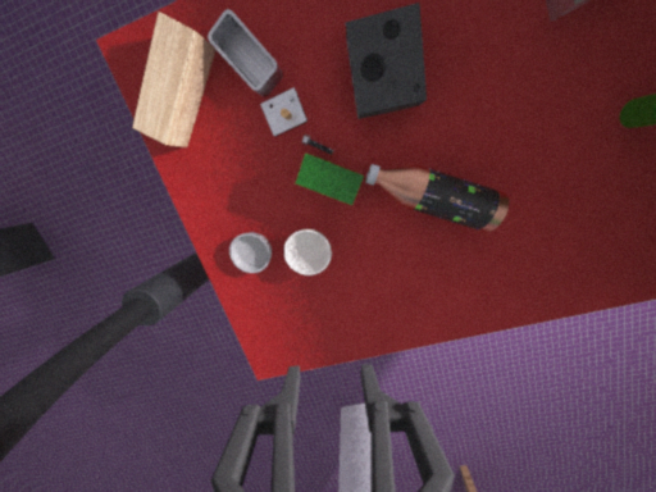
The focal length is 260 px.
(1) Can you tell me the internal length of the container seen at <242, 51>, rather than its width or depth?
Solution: 3.6 inches
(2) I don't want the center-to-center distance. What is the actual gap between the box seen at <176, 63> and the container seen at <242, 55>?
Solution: 0.3 inches
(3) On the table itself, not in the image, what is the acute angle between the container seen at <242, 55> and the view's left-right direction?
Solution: 47 deg
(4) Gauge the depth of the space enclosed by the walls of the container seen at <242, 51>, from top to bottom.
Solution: 1.4 inches
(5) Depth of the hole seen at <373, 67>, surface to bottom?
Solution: 0.9 inches
